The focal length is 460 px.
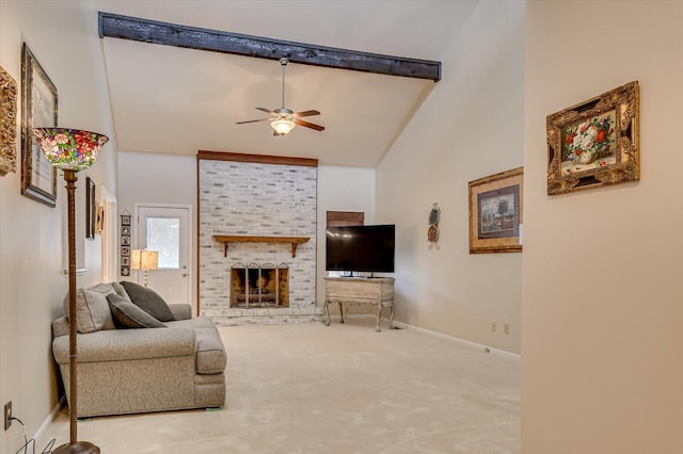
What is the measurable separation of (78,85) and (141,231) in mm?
3751

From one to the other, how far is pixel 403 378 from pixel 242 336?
121 inches

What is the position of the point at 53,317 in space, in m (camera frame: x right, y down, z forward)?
(-1.99, 0.63, 3.19)

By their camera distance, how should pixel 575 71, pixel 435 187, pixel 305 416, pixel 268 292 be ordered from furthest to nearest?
pixel 268 292 → pixel 435 187 → pixel 305 416 → pixel 575 71

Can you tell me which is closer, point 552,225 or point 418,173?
point 552,225

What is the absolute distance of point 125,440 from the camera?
2.78 metres

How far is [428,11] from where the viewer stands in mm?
5762

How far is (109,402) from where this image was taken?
10.3 ft

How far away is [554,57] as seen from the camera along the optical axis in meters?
2.11

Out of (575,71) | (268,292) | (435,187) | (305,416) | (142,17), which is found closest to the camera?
(575,71)

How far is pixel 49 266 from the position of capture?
3072 mm

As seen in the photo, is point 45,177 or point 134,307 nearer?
point 45,177

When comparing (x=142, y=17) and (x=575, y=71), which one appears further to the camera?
(x=142, y=17)

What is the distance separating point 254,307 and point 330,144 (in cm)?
313

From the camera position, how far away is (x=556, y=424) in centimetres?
203

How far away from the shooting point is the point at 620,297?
1.74m

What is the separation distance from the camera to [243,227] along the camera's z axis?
7969 mm

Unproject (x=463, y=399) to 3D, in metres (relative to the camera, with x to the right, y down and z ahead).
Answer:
(0.95, 1.35, 3.60)

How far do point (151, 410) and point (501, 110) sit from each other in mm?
4612

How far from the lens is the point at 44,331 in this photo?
2928mm

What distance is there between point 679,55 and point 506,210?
12.5 ft

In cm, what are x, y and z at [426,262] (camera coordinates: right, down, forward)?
(126, 53, 685)

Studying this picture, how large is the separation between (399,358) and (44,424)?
131 inches
